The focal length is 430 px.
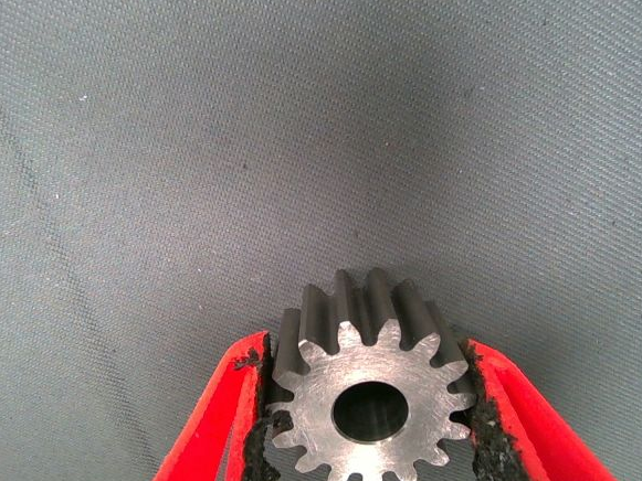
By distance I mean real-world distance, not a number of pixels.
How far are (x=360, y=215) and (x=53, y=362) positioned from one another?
88mm

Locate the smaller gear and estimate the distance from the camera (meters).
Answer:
(370, 405), 0.087 meters

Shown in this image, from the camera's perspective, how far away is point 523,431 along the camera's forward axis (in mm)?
67

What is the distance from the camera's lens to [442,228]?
0.10 metres

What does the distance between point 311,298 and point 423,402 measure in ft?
0.10

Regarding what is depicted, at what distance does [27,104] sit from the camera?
0.09 metres

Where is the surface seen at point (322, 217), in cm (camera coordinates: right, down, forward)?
(0.0, -0.5, 9.8)

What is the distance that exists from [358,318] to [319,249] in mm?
23

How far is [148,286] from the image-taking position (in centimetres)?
10.4

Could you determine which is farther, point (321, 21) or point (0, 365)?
point (0, 365)

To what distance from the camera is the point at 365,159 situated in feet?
0.31

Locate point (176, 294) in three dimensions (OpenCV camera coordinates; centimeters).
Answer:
(-3.5, 1.3, 10.5)

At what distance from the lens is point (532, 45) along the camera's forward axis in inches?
3.40

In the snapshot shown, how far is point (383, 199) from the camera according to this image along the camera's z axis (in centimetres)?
9.6

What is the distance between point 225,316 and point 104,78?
0.193 ft

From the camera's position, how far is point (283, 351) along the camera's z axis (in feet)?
0.27

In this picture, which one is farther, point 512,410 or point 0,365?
point 0,365

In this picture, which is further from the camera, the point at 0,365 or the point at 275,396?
the point at 0,365
